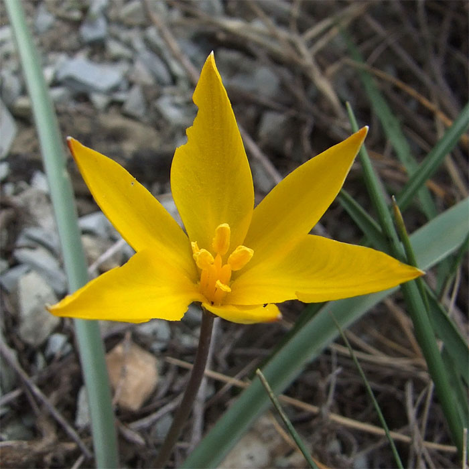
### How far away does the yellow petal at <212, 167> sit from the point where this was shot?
Roughly 121 millimeters from the viewpoint.

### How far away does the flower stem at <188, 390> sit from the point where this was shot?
Roughly 121 millimeters from the viewpoint.

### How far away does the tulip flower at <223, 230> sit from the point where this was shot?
Roughly 119 millimeters from the viewpoint.

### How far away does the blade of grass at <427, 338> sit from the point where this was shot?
Roughly 126 millimeters from the viewpoint.

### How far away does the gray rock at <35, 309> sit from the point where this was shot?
Roughly 157 millimeters from the viewpoint.

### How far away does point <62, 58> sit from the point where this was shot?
Roughly 211 millimeters from the viewpoint.

